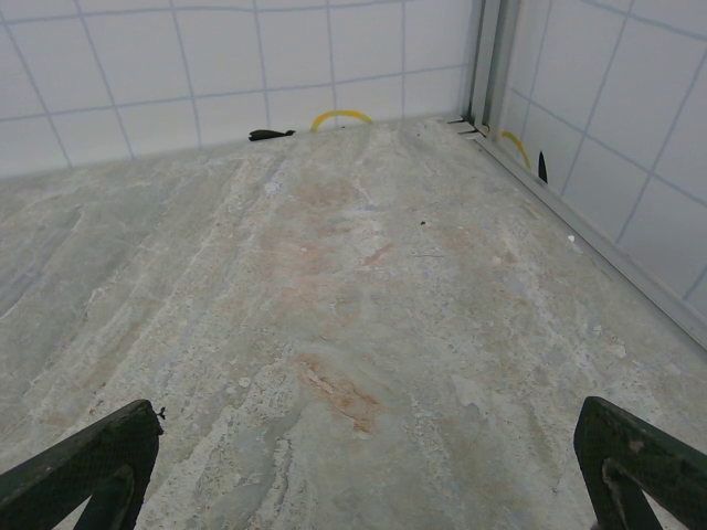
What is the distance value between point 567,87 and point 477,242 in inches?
7.90

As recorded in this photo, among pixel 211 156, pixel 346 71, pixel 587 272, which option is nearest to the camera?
pixel 587 272

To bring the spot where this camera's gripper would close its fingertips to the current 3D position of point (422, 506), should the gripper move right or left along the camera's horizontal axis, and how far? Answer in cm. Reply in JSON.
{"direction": "right", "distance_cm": 2.4}

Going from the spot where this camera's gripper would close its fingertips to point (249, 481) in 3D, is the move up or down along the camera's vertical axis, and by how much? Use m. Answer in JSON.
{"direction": "down", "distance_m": 0.057}

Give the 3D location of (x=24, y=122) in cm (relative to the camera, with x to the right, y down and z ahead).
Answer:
(-31.6, -13.6, 40.5)

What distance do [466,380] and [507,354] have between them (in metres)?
0.03

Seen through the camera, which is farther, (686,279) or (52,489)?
(686,279)

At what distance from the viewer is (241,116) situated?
0.45 meters

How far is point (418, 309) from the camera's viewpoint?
9.92 inches

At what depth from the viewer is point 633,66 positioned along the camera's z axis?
318 mm

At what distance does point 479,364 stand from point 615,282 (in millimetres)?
115

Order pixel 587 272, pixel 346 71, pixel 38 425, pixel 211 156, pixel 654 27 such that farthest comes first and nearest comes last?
pixel 346 71, pixel 211 156, pixel 654 27, pixel 587 272, pixel 38 425

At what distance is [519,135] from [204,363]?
0.41 meters

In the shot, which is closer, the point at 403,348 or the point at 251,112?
the point at 403,348

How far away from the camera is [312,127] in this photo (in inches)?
18.99

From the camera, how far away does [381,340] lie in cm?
23.6

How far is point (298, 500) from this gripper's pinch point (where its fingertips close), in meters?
0.10

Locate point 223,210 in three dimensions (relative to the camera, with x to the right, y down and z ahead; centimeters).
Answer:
(-10.4, -4.3, 33.7)

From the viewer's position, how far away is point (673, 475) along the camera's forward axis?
0.216 feet

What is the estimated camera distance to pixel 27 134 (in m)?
0.41

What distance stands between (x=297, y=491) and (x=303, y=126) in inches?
15.43

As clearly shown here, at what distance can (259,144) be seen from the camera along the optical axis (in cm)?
42.5

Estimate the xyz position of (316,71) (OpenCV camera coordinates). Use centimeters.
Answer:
(-4.2, -20.1, 44.5)

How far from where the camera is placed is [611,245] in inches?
14.16

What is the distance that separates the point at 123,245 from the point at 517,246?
27.7 cm

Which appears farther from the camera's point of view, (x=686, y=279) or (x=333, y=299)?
(x=686, y=279)

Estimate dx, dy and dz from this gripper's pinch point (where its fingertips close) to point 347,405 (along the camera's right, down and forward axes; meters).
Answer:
(-0.007, 0.032, 0.112)
